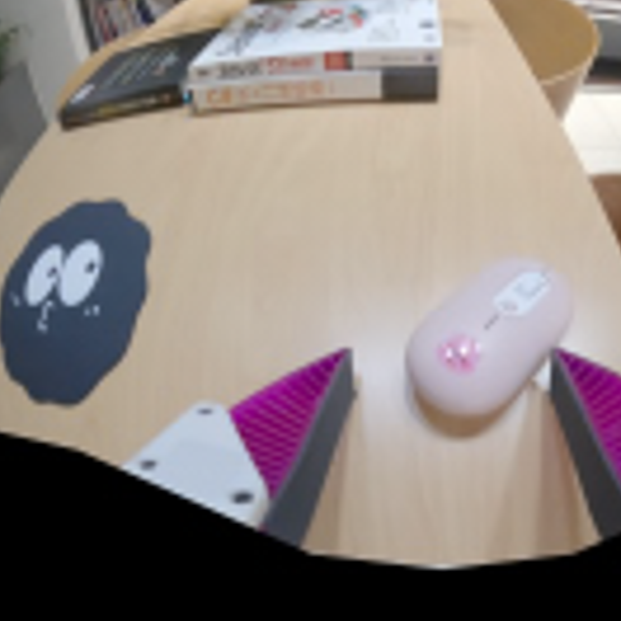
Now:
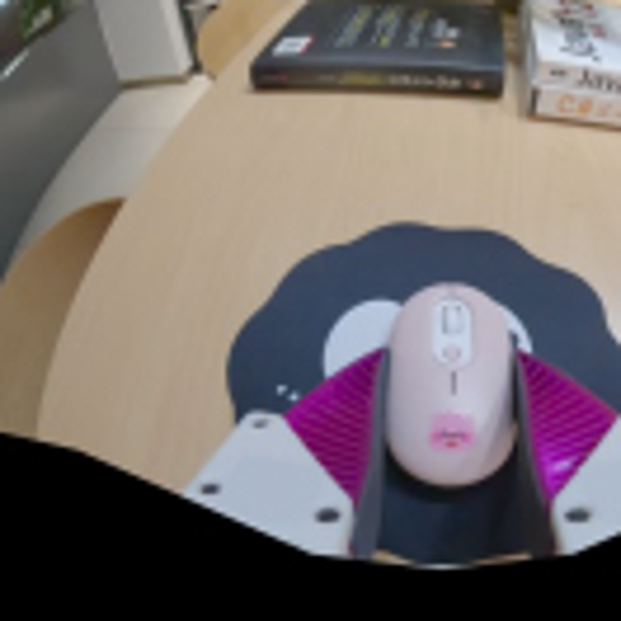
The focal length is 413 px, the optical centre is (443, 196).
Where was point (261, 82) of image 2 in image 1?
[66, 123]
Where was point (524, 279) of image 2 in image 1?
[117, 229]
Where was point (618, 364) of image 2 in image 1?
[140, 287]
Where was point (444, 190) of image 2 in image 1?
[111, 178]
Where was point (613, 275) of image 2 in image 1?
[173, 224]
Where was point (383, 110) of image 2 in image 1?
[112, 130]
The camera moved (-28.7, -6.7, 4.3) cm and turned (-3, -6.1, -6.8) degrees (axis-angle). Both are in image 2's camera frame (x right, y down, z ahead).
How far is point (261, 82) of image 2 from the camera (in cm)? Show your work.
In image 1: (66, 123)
Lens distortion: too large to triangulate
Estimated depth: about 36.7 cm
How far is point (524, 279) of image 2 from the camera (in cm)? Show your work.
In image 1: (117, 229)
Lens distortion: too large to triangulate
Estimated depth: about 23.9 cm
